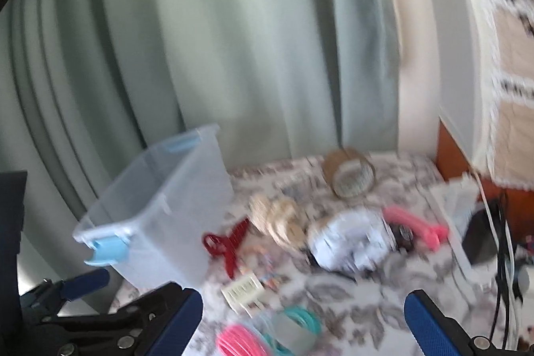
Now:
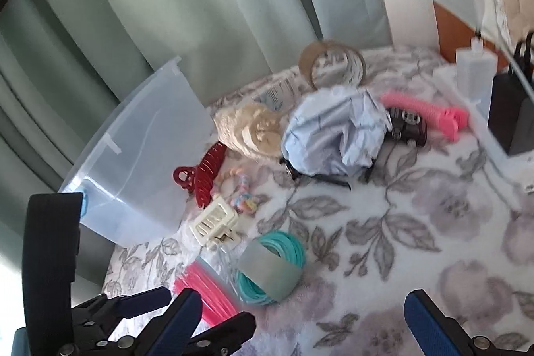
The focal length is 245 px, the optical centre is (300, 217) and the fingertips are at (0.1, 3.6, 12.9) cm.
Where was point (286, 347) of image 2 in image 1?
out of view
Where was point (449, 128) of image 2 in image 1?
[433, 242]
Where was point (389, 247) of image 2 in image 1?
[380, 326]
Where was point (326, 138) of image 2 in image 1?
[348, 248]
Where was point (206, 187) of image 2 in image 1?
[232, 257]
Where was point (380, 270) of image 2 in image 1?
[374, 341]
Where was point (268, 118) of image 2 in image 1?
[295, 213]
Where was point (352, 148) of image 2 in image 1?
[364, 258]
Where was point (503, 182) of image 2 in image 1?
[465, 284]
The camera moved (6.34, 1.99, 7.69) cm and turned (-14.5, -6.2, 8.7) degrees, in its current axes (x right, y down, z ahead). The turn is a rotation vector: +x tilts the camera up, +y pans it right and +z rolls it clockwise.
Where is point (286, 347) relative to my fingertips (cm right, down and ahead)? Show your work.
In image 1: out of view, so can't triangulate
Depth by eye ≈ 17.4 cm
Right of the camera ≈ -1.1 cm
Down from the camera ≈ 10.3 cm
Offset = (right, down, depth) - fingertips = (-1.1, 10.3, 17.4) - (0.1, 3.6, 12.9) = (-1.2, 6.7, 4.5) cm
Would the fingertips close on that exact spot? no
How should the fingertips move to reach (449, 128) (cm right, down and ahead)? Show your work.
In image 1: (433, 242)
Lens distortion: too large to triangulate
Depth by eye ≈ 20.5 cm
Right of the camera ≈ 15.3 cm
Down from the camera ≈ -9.2 cm
Offset = (right, down, depth) - fingertips = (15.3, -9.2, 20.5) - (0.1, 3.6, 12.9) = (15.2, -12.8, 7.6) cm
Would the fingertips close on that exact spot? no
